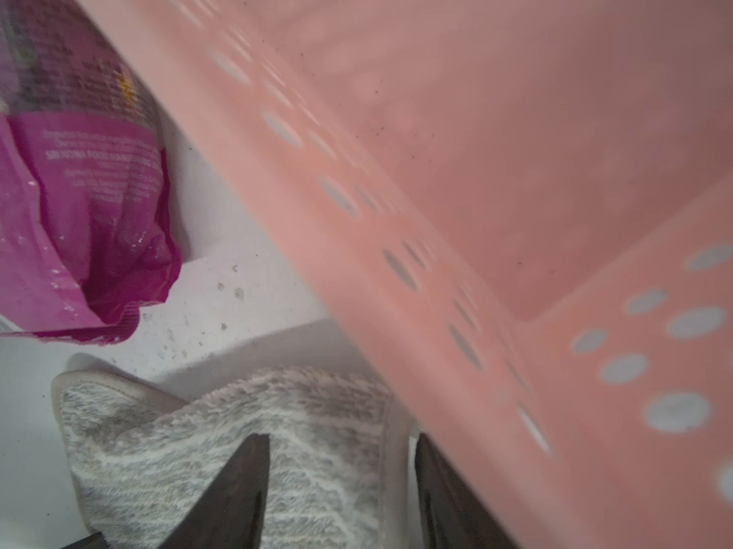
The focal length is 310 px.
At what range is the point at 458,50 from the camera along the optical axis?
0.104 meters

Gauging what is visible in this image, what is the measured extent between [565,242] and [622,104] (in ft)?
0.129

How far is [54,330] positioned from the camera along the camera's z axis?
0.362 ft

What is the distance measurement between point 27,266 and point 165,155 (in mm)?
68

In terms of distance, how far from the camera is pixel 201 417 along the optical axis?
143 mm

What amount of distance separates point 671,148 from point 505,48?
0.178ft

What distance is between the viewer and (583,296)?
10.5 centimetres

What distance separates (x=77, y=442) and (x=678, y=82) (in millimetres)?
308

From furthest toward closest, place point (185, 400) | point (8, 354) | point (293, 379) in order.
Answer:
point (8, 354) > point (185, 400) > point (293, 379)

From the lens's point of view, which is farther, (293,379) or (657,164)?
(293,379)

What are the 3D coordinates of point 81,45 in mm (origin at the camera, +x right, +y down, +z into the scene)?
(-100, -75, 101)

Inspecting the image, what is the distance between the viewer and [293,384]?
12.8 centimetres

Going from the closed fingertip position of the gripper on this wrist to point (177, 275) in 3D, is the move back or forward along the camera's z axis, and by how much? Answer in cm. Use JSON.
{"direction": "forward", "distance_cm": 3.8}

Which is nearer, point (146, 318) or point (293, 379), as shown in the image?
point (293, 379)

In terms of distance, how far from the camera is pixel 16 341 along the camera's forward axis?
18.6cm

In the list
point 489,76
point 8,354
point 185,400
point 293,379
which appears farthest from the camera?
point 8,354

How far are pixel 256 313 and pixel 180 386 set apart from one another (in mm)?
63

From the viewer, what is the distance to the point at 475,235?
0.111m

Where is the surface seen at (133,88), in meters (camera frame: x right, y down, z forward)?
(-0.094, -0.069, 0.117)

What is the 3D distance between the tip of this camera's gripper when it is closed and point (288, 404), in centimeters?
4.4

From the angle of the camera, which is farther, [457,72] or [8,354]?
[8,354]

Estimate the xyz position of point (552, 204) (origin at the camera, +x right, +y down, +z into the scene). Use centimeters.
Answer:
(5.9, -2.1, 10.4)

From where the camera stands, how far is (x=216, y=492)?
0.220 feet

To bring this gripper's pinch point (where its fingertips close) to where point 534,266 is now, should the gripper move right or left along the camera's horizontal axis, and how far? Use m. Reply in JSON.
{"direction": "right", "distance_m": 0.062}

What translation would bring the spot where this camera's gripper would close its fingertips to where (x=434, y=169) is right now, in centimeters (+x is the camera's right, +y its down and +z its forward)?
(3.0, -8.5, 1.6)

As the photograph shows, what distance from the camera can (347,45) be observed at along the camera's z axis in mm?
113

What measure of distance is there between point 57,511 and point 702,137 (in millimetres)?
371
